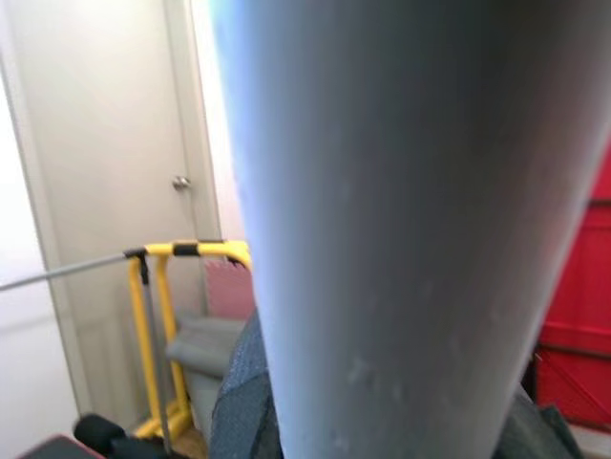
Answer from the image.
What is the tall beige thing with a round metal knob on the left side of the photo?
A closed door
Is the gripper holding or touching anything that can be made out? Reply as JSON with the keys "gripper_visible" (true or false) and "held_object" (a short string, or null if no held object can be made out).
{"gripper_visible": false, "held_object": null}
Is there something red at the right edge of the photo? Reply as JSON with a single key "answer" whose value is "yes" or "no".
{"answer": "yes"}
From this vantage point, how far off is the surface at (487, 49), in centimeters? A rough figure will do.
6 cm
